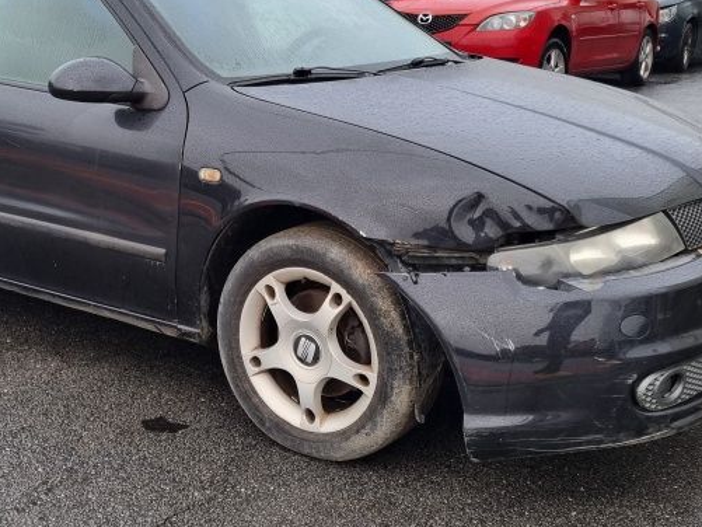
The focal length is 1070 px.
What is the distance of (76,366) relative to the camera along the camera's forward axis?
13.3 feet

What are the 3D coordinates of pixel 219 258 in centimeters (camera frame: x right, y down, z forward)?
(-43, -2, 347)

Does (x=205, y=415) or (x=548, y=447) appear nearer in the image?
(x=548, y=447)

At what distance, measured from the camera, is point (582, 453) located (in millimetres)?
3510

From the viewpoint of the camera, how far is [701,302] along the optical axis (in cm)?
308

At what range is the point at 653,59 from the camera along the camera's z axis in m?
12.7

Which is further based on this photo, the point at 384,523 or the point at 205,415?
the point at 205,415

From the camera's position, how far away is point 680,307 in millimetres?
3021

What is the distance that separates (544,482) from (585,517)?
214 mm

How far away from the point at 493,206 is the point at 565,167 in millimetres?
298

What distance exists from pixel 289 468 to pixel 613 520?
0.96 m

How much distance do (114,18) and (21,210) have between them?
0.78 meters

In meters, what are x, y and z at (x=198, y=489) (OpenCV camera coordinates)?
(-0.46, 0.67, 3.21)

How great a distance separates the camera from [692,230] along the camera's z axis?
322cm

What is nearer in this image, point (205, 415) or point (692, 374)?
point (692, 374)

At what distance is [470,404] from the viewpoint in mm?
3013

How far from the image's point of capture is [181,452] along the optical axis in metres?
3.44

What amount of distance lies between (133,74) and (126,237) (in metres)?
0.55

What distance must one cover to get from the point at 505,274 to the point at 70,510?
4.62ft

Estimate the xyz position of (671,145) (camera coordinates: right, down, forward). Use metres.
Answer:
(1.03, -0.38, 3.51)

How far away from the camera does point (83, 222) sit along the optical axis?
3.67m
